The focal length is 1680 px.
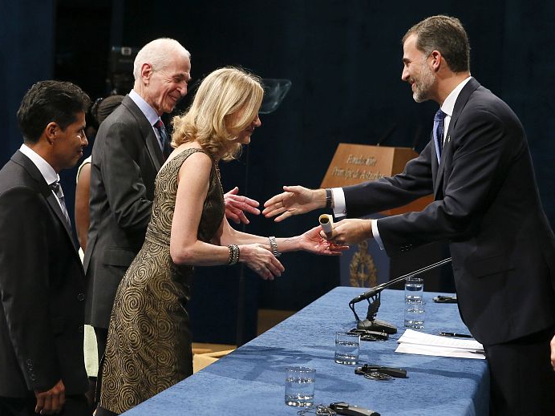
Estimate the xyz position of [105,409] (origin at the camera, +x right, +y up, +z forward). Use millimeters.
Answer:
(-596, -697, 5824)

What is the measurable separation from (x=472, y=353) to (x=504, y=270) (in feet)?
1.11

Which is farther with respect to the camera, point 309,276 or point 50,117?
point 309,276

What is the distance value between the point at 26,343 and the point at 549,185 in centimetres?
1005

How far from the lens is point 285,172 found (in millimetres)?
16719

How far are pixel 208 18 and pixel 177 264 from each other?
36.3ft

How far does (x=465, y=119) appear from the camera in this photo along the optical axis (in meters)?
5.78

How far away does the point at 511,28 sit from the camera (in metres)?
14.6

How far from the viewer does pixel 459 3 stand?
1576cm

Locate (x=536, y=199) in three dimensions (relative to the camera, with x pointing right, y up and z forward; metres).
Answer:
(0.89, 0.03, 5.81)

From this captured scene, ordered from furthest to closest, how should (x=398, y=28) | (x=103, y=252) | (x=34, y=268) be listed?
(x=398, y=28) > (x=103, y=252) > (x=34, y=268)

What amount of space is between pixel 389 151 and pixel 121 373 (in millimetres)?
7311

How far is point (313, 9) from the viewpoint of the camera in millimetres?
16422

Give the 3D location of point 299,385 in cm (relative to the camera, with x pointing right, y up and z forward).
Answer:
(6, -46, 435)

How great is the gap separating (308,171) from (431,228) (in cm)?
1074

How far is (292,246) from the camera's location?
6.57 meters

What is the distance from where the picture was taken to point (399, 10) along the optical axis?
15.9 m

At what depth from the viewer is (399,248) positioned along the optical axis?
6.09m

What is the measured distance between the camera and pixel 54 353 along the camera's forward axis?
5.14 meters

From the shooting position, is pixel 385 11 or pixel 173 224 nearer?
pixel 173 224

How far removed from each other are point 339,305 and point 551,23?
24.1ft

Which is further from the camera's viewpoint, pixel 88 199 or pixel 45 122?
pixel 88 199

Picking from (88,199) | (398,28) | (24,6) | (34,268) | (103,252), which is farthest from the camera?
(398,28)
